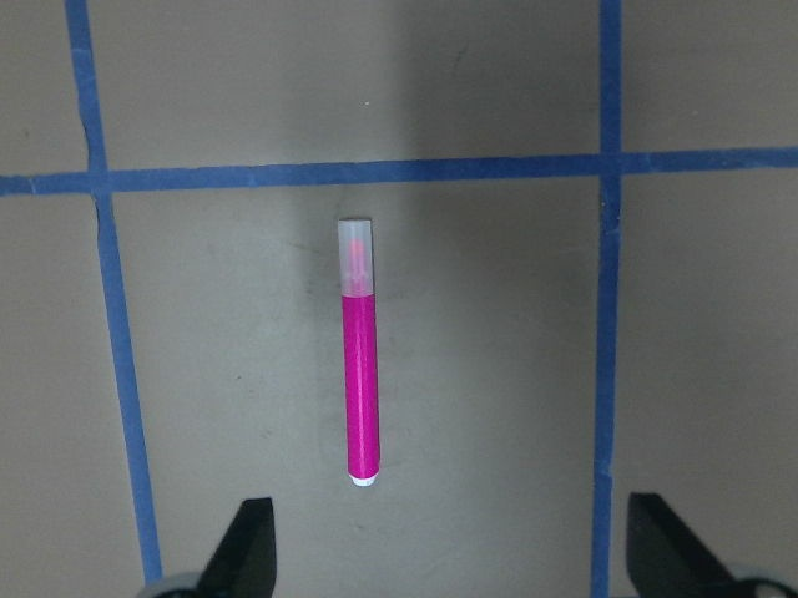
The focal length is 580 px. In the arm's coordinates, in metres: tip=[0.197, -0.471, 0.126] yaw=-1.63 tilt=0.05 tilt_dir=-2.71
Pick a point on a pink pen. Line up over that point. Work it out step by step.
Pink pen: pixel (353, 231)
Going straight down, the gripper lands at: (422, 372)
Error right in the image ≈ -0.031 m
Error up in the image ≈ 0.072 m
Image right, in the arm's axes = (cos(yaw), sin(yaw)) = (cos(-1.63), sin(-1.63)) = (-0.059, -0.998)
Image up, in the arm's axes = (-sin(yaw), cos(yaw)) = (0.998, -0.059)
Move = error right · image right + error up · image up = -0.031 · (-0.059, -0.998) + 0.072 · (0.998, -0.059) = (0.074, 0.027) m
Target = tip + move = (0.197, -0.471) + (0.074, 0.027) = (0.271, -0.444) m
Length of the move = √(0.074² + 0.027²) = 0.079 m
Lined up before the move (within 0.02 m)? 0.079 ≥ 0.02, so no
